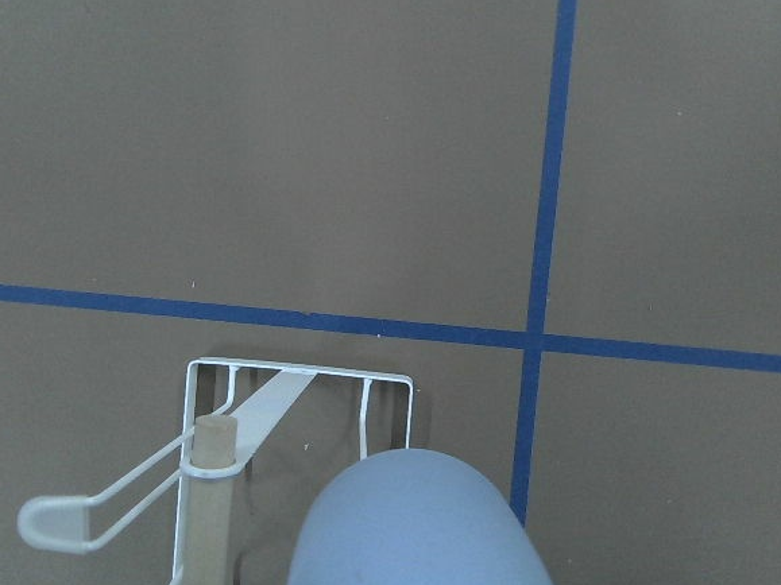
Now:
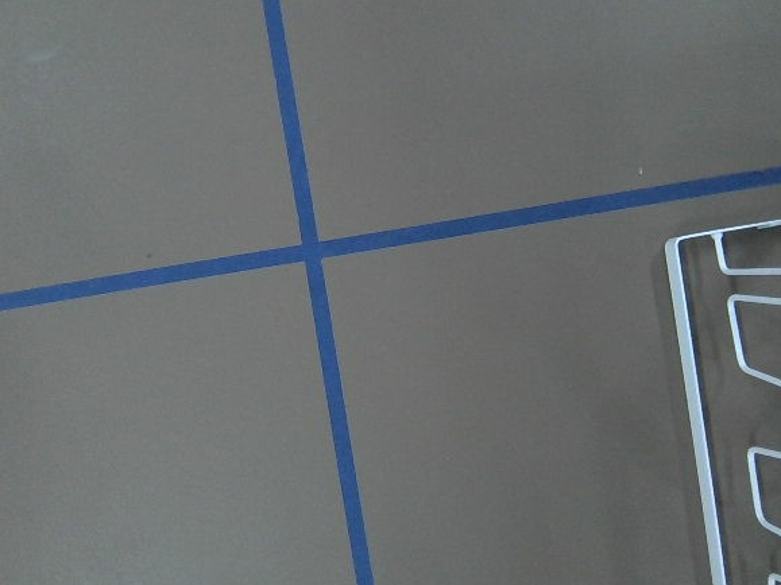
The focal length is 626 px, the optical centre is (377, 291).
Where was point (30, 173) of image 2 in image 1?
out of view
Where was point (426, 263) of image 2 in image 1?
out of view
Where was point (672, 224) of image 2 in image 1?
[209, 343]
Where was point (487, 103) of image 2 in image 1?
[63, 183]
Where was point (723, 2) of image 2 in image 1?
[308, 139]
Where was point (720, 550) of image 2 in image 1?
out of view
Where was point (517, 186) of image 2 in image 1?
[73, 270]
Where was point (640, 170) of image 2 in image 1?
[190, 284]
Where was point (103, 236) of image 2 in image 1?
out of view
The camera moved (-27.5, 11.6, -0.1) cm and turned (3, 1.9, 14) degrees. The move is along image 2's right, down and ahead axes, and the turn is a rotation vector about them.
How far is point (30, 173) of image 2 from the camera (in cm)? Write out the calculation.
Same point in image 1: out of view, so can't triangulate
Depth ≈ 38.3 cm
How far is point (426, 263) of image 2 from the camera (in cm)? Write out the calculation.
Same point in image 1: out of view, so can't triangulate
Depth ≈ 37.6 cm
